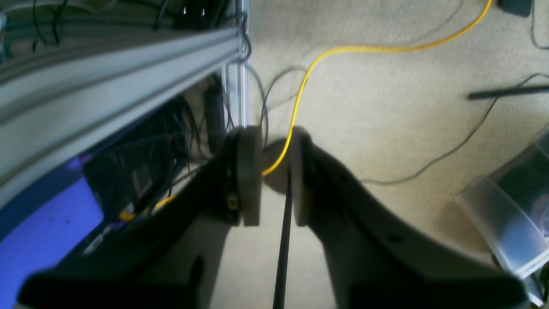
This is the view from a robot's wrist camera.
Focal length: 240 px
- quick q: pixel (166, 258) farther from cam than pixel (502, 145)?
= No
- How do pixel (359, 275) and pixel (493, 65) compare, which is closer to the camera?
= pixel (359, 275)
- Depth to pixel (346, 209), please. Use m. Round it. Number only.
= 0.07
- Pixel (272, 131) is how far from the camera? Use m. Round it. Number only.
= 0.73
- How far off is pixel (497, 80) from whoever took this picture? Use m. Round it. Number only.
= 0.59
- What's the spatial distance between pixel (346, 209) and pixel (166, 258)? Use m. Round it. Number only.
= 0.05
